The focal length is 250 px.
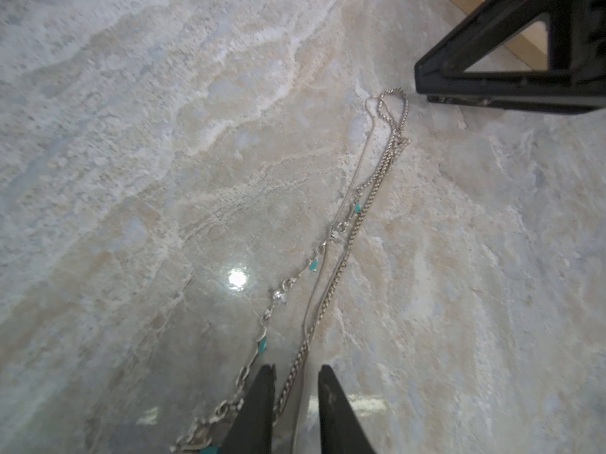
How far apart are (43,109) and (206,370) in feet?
0.367

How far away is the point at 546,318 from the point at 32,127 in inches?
10.79

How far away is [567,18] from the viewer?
0.117 m

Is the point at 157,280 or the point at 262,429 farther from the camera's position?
the point at 157,280

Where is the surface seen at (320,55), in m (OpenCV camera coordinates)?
(0.010, -0.095, 0.152)

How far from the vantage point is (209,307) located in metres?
0.097

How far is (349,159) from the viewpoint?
139mm

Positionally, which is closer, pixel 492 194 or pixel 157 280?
pixel 157 280

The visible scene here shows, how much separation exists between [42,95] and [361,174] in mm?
141

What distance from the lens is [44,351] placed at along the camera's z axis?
78 mm

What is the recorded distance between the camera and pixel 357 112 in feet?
0.492

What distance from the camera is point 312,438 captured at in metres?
0.097

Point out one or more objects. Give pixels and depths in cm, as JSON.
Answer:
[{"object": "marble tabletop", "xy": [96, 196], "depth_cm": 9.4}]

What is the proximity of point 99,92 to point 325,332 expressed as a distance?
13.4 centimetres

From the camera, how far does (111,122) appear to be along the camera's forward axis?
10.2 centimetres

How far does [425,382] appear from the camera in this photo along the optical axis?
0.120 metres

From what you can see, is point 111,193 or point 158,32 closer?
point 111,193

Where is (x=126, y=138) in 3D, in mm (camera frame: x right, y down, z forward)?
(-73, -34, 103)
